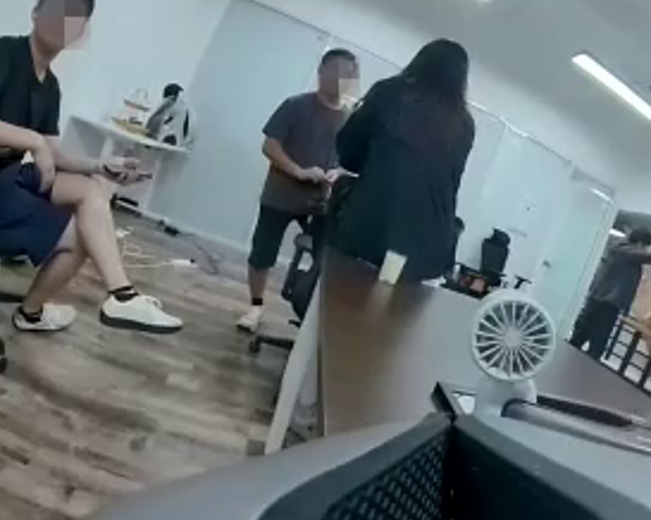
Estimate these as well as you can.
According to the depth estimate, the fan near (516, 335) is 0.7 ft from the camera.
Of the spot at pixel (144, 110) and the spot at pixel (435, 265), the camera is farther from the spot at pixel (144, 110).
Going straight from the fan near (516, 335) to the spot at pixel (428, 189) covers 2.9 ft.
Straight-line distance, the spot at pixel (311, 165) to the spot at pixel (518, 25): 11.5 ft.
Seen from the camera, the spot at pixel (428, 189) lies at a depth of 3.4 ft.
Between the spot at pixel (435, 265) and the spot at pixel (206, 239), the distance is 10.1 ft.
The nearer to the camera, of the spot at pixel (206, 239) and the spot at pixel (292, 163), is the spot at pixel (292, 163).
